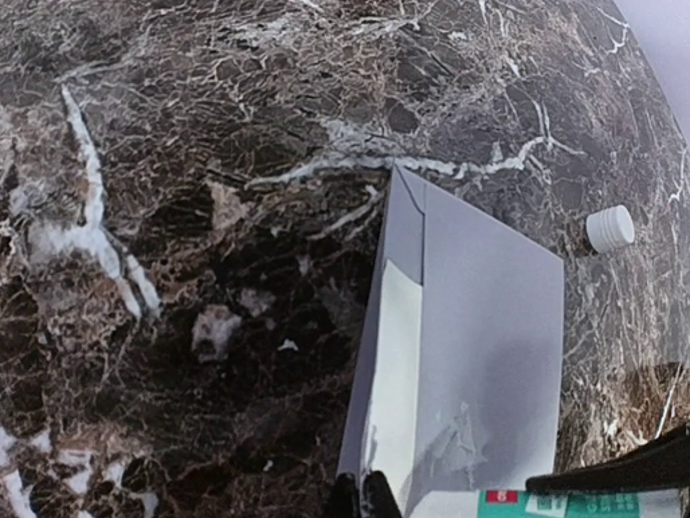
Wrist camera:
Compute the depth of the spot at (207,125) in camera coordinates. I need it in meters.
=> ~0.13 m
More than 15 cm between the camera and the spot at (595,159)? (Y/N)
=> Y
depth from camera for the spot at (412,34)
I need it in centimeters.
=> ~20 cm
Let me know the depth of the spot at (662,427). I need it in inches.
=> ~10 in
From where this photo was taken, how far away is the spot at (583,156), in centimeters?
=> ~26 cm
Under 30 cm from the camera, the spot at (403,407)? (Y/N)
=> Y
